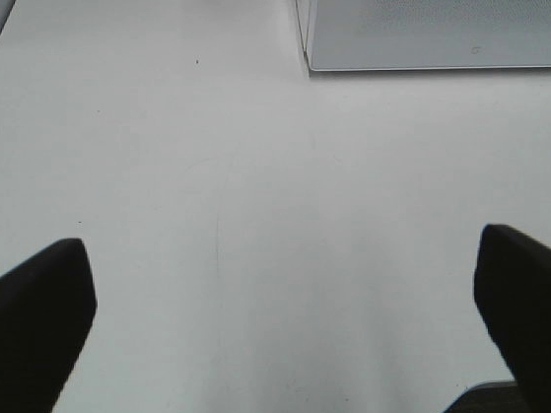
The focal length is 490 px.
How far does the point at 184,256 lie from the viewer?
390 mm

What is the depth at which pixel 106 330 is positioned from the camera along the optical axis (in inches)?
13.92

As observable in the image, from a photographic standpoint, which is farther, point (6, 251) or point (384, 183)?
point (384, 183)

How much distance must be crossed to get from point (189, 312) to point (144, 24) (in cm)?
38.1

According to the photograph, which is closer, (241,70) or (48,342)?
(48,342)

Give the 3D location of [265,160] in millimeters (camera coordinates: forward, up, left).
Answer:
(452, 43, 9)

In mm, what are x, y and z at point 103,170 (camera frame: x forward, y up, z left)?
(442, 33, 155)

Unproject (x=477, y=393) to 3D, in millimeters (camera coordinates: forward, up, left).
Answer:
(338, -126, -137)

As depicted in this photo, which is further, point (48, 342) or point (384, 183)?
point (384, 183)

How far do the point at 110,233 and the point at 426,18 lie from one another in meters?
0.35

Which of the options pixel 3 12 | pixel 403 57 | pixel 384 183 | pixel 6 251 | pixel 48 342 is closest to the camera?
pixel 48 342

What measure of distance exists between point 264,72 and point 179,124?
11.8 centimetres

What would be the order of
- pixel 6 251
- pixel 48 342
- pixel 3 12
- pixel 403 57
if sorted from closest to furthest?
pixel 48 342 < pixel 6 251 < pixel 403 57 < pixel 3 12

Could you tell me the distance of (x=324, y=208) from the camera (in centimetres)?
42.0

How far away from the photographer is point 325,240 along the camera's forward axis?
40.1 centimetres

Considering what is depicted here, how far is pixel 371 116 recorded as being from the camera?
1.601 ft

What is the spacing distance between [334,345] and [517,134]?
0.947 feet

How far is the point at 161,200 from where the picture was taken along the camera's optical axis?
42.3 centimetres

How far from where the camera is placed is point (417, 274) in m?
0.38

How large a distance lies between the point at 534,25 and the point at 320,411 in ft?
1.37

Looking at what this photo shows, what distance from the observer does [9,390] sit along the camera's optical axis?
0.293 ft

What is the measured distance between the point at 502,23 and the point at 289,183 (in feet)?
0.89

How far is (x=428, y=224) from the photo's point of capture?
412 millimetres
